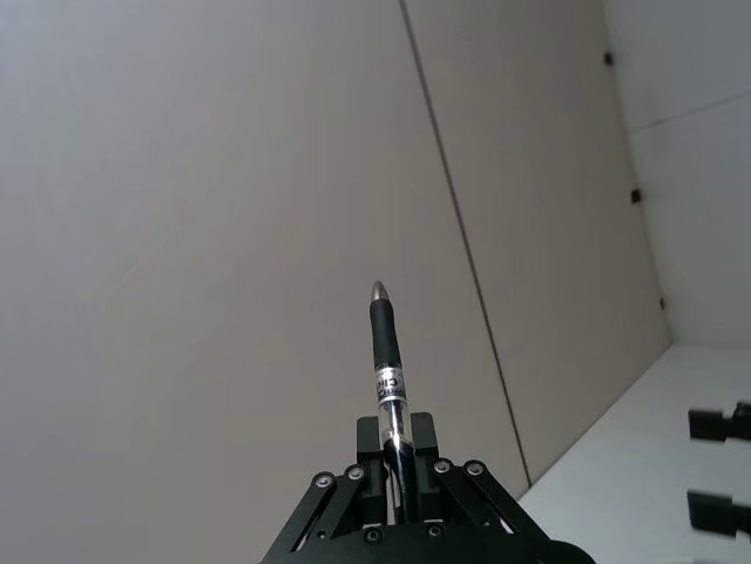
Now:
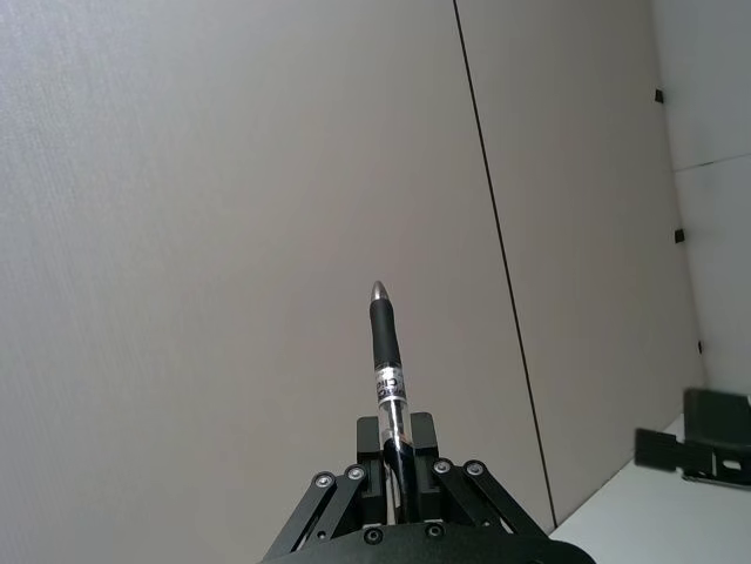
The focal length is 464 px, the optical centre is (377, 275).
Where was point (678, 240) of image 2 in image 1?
[635, 200]
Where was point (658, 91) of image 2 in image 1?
[607, 54]
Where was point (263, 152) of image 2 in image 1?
[203, 140]
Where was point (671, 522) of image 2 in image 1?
[640, 472]
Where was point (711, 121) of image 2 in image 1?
[659, 82]
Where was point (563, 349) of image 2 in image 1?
[529, 316]
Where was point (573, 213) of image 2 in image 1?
[529, 181]
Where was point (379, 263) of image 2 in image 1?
[335, 245]
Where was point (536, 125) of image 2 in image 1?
[486, 95]
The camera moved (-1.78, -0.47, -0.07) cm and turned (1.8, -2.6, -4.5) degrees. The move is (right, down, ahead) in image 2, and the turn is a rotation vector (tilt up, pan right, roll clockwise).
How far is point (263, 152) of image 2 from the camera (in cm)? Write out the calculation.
In image 1: (203, 140)
Lens distortion: small
Without the rotation = (203, 140) rotated by (-1.8, 2.6, 4.5) degrees = (238, 146)
Disparity in x = 238 - 263 = -25 px
Pixels from centre = 238 - 377 = -139 px
Depth = (focal length × move right - pixels from centre × move ahead) / disparity = (464 × (-1.78) - (-139) × (-0.07)) / (-25) = (-825.92 - 9.73) / (-25) = -835.65 / (-25) = 33.4 cm
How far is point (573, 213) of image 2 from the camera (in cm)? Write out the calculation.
In image 1: (529, 181)
Lens distortion: small
Without the rotation = (529, 181) rotated by (-1.8, 2.6, 4.5) degrees = (558, 208)
Disparity in x = 558 - 573 = -15 px
Pixels from centre = 558 - 377 = 181 px
Depth = (focal length × move right - pixels from centre × move ahead) / disparity = (464 × (-1.78) - 181 × (-0.07)) / (-15) = (-825.92 - (-12.67)) / (-15) = -813.25 / (-15) = 54.2 cm
